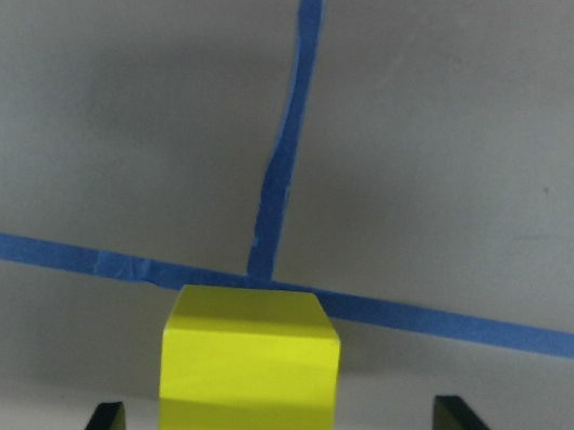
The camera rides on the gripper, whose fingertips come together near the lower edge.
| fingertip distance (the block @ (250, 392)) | 2.0 centimetres |
